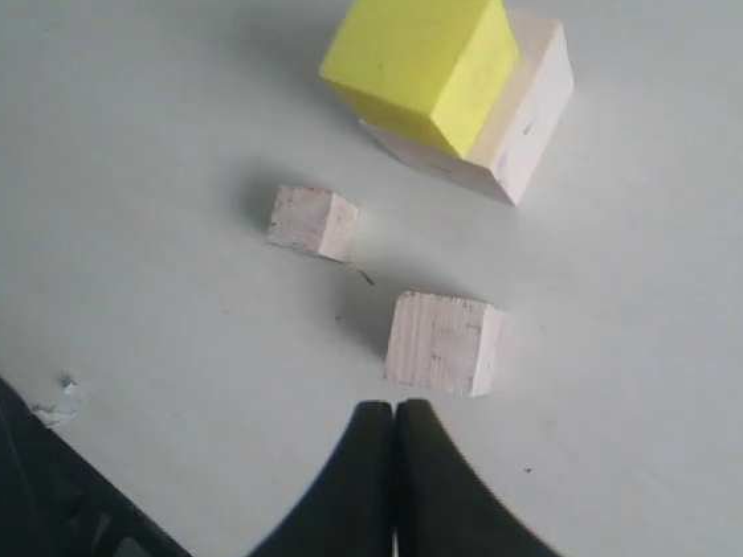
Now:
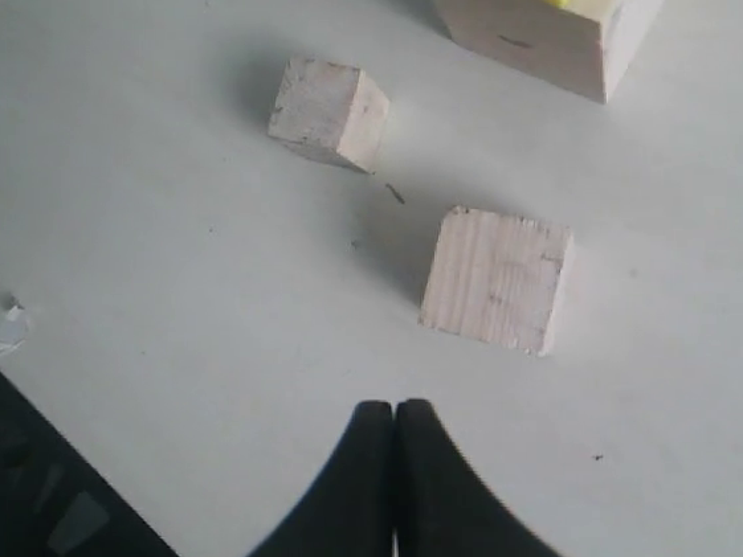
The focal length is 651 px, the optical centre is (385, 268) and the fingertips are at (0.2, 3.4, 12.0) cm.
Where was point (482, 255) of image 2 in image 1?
[425, 325]
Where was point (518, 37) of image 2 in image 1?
[444, 166]
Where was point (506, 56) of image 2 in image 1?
[441, 176]
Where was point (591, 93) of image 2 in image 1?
[504, 200]
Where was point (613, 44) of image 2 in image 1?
[507, 175]
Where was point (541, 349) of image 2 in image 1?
[471, 392]
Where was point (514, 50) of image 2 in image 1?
[444, 174]
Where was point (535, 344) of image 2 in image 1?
[467, 388]
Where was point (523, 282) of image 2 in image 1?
[455, 344]
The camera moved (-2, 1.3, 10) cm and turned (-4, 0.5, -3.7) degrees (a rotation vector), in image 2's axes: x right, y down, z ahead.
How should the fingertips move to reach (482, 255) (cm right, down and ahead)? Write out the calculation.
Match in image 1: (425, 325)
Lens distortion: small
Corrected for the turn = (425, 325) rotated by (4, -0.5, 3.7) degrees = (417, 282)
Parallax in x = 417 − 482 = -65 px
Pixels from centre = 417 − 385 = 32 px
Depth = (focal length × move right − pixels from centre × move ahead) ÷ parallax = (651 × (-2) − 32 × 10) ÷ (-65) = (-1302 − 320) ÷ (-65) = -1622 ÷ (-65) = 25.0 cm
Right of the camera = (x − centre x) × depth ÷ focal length = (482 − 385) × 25.0 ÷ 651 = 3.7 cm
Down from the camera = (y − centre y) × depth ÷ focal length = (255 − 268) × 25.0 ÷ 651 = -0.5 cm
From the fingertips = (right, down, depth) − fingertips = (3.7, -0.5, 25.0) − (0.2, 3.4, 12.0) = (3.5, -3.9, 13.0) cm
If I closed now, would that point be between the fingertips? no
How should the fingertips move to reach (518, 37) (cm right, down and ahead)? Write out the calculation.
Match in image 1: (444, 166)
Lens distortion: small
Corrected for the turn = (444, 166) rotated by (4, -0.5, 3.7) degrees = (447, 123)
Parallax in y = 123 − 37 = 86 px
Pixels from centre = 123 − 268 = -145 px
Depth = (focal length × move down − pixels from centre × move ahead) ÷ parallax = (651 × 1.3 − (-145) × 10) ÷ 86 = (846.3 − (-1450)) ÷ 86 = 2296.3 ÷ 86 = 26.7 cm
Right of the camera = (x − centre x) × depth ÷ focal length = (518 − 385) × 26.7 ÷ 651 = 5.5 cm
Down from the camera = (y − centre y) × depth ÷ focal length = (37 − 268) × 26.7 ÷ 651 = -9.5 cm
From the fingertips = (right, down, depth) − fingertips = (5.5, -9.5, 26.7) − (0.2, 3.4, 12.0) = (5.3, -12.9, 14.7) cm
If I closed now, would that point be between the fingertips? no
